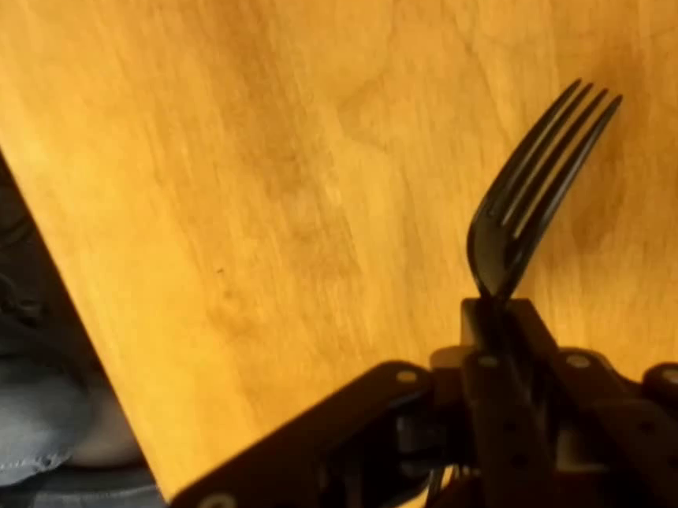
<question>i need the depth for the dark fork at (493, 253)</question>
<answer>16.3 centimetres</answer>
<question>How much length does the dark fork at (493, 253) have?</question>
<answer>6.6 centimetres</answer>
